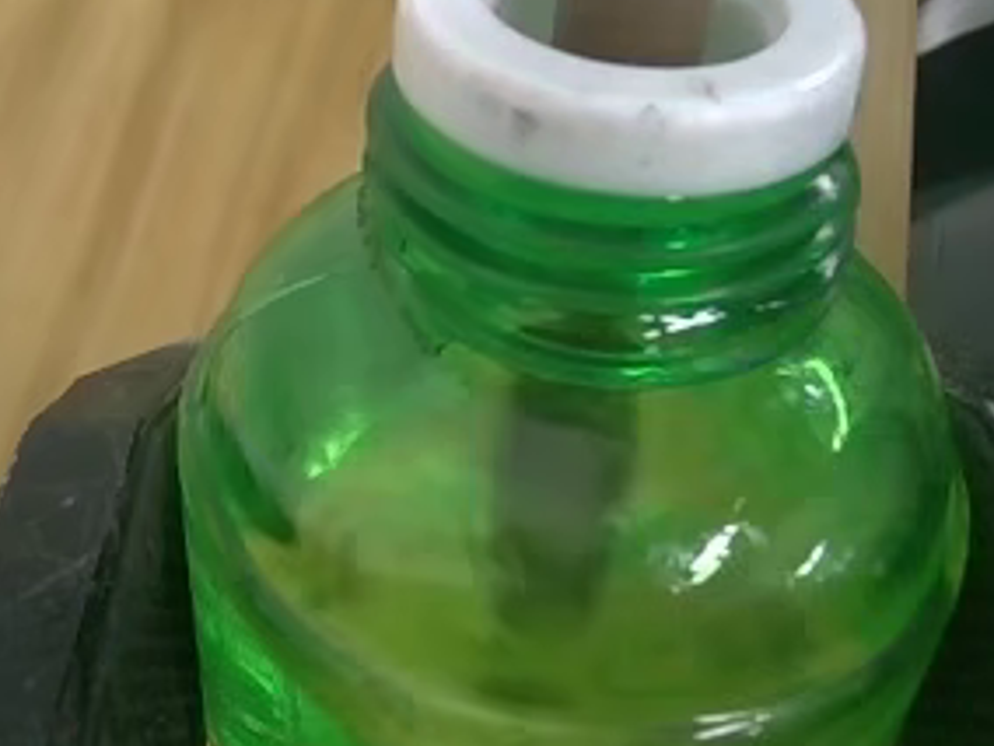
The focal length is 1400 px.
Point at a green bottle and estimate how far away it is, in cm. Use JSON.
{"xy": [572, 481], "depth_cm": 6.6}
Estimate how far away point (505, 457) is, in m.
0.066
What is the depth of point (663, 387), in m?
0.065
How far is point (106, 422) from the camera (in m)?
0.078
